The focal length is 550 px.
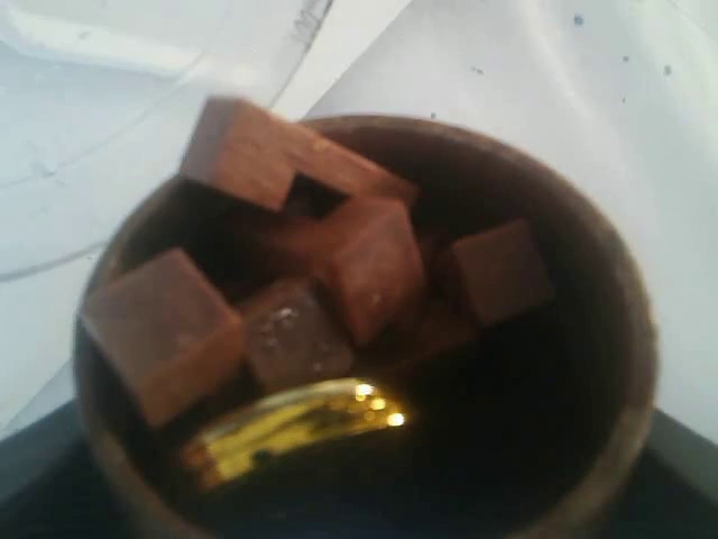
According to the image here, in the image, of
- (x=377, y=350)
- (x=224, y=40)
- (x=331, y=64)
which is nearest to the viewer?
(x=377, y=350)

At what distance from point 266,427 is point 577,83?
0.548 meters

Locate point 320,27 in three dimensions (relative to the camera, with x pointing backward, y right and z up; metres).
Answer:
(-0.428, -0.029, 0.168)

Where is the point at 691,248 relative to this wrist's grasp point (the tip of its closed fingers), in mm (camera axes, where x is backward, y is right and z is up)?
(-376, 295, 31)

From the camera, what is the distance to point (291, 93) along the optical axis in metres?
0.466

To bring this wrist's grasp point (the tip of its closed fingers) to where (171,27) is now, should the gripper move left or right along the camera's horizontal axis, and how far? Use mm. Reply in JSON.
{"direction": "left", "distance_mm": 99}

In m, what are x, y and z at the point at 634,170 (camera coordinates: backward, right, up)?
(-0.514, 0.255, 0.070)

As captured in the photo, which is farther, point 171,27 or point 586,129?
point 586,129

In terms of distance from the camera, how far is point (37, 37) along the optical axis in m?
0.231

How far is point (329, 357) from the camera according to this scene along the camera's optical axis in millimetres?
82

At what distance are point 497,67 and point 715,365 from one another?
0.346 m

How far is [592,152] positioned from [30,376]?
0.521 metres

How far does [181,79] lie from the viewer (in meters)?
0.321

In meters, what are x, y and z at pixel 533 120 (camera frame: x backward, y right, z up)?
(-0.550, 0.174, 0.124)

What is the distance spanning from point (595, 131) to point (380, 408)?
51.1cm

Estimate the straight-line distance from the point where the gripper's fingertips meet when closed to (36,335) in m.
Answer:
0.366

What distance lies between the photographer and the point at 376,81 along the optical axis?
1.950ft

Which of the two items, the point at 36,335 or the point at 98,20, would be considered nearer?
the point at 98,20

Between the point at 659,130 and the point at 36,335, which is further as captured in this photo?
the point at 659,130

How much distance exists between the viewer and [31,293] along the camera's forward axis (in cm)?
36.2

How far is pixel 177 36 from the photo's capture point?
0.300 m

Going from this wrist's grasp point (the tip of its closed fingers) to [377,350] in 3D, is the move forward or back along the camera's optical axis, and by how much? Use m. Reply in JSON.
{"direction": "back", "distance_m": 0.031}

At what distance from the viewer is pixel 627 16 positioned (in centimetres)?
53.8

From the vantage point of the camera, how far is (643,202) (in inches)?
19.98

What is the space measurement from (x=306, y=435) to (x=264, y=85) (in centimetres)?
35.9

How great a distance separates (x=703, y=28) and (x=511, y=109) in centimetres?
18.4

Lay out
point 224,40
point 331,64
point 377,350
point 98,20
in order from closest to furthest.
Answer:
point 377,350
point 98,20
point 224,40
point 331,64
